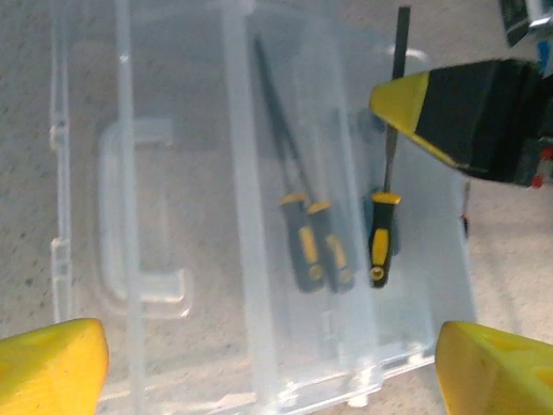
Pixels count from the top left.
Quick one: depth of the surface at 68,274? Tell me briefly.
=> 25.8 cm from the camera.
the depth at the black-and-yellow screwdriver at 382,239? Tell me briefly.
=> Roughly 26.1 cm.
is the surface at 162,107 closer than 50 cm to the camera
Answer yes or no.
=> yes
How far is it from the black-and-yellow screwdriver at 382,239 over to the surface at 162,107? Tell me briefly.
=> Around 18.7 cm.
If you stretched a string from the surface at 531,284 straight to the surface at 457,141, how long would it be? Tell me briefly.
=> Straight line: 41.3 cm.
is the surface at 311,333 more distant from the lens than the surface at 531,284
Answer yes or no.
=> no
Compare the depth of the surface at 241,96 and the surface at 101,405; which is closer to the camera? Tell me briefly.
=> Going with the surface at 241,96.
